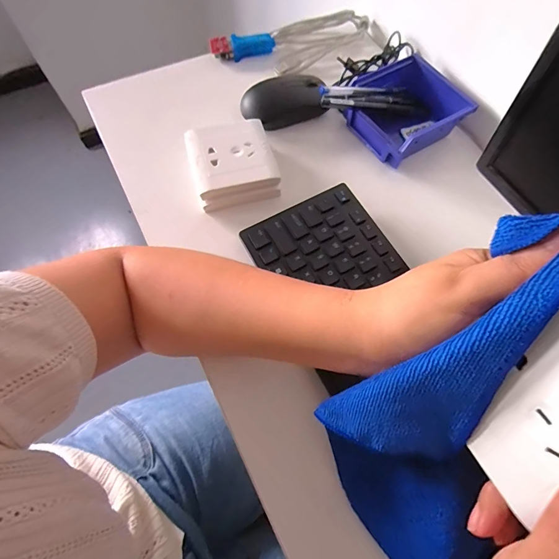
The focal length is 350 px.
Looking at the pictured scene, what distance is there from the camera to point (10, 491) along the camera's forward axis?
186 mm

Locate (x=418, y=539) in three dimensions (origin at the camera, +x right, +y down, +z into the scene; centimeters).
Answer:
(9.2, 17.3, 23.6)

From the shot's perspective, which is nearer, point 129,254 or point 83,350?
point 83,350

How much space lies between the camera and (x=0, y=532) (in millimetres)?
177

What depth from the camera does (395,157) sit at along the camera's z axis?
388 mm

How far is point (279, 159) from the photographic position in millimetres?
398

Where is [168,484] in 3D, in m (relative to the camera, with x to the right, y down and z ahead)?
(-0.130, 0.242, 0.417)

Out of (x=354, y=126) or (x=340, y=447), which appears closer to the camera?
(x=340, y=447)

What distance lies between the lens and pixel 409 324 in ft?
0.61

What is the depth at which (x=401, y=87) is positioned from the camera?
42.9cm

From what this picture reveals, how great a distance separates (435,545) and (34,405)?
25.9 cm

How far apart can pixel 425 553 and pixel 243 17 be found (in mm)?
1188

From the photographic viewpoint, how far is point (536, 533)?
0.15m

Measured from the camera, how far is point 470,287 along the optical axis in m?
0.17

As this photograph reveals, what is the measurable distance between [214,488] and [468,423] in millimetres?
362

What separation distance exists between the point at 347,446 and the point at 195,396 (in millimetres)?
288

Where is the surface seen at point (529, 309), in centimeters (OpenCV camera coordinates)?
(10.9, 1.3, 15.4)

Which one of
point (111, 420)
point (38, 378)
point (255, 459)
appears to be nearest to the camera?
point (38, 378)

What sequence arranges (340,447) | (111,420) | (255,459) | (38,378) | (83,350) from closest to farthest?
(38,378) < (83,350) < (340,447) < (255,459) < (111,420)

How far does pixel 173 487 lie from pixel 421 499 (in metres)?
0.30

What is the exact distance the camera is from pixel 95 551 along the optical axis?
0.23 m

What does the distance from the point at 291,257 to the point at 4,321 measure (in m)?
0.22

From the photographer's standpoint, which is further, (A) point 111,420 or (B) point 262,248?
(A) point 111,420
